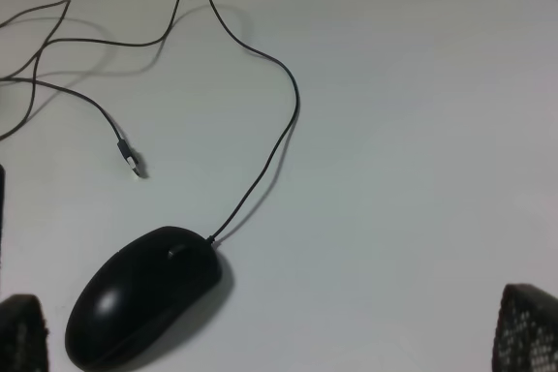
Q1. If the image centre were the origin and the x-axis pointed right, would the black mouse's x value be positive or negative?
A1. Negative

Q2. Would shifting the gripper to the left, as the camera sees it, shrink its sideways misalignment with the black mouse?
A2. Yes

